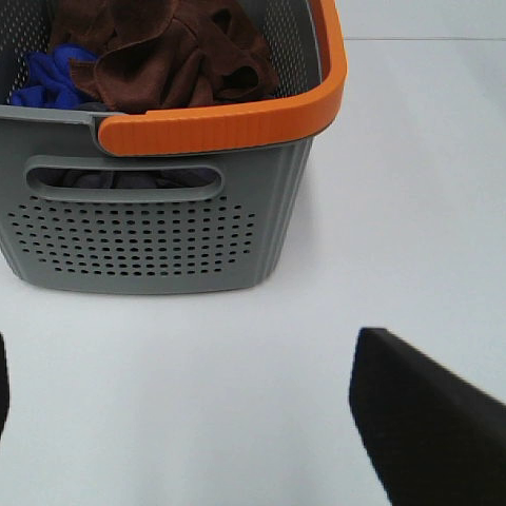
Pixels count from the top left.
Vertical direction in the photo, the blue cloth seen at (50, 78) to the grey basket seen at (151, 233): down.
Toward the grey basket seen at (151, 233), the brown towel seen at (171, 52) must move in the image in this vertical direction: down.
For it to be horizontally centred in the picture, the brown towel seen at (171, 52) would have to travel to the right.
